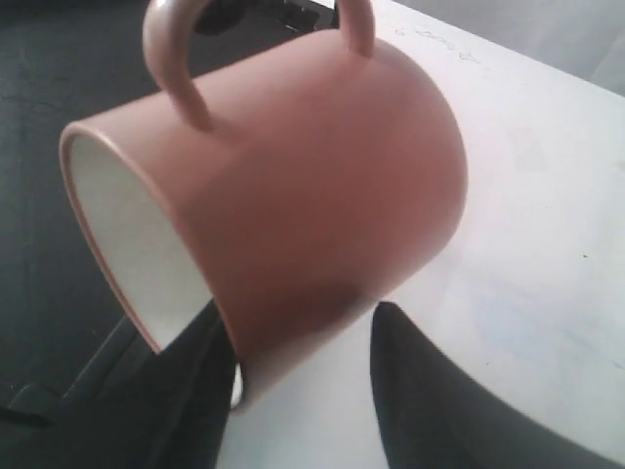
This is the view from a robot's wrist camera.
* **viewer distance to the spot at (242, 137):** 9.9 cm.
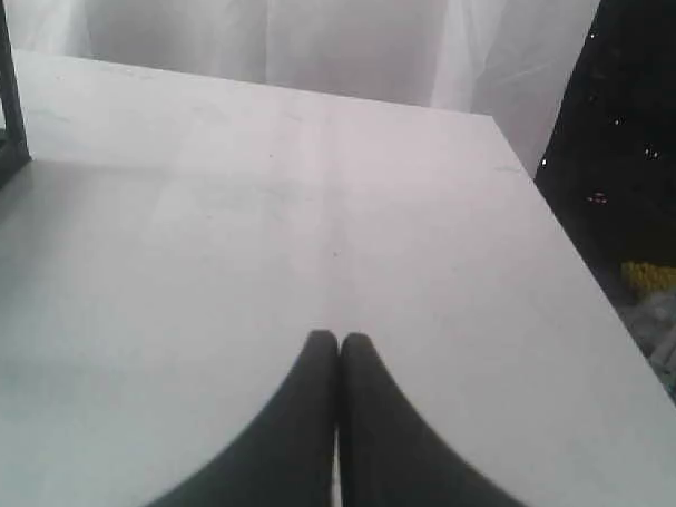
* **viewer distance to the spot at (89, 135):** 52.9 cm.
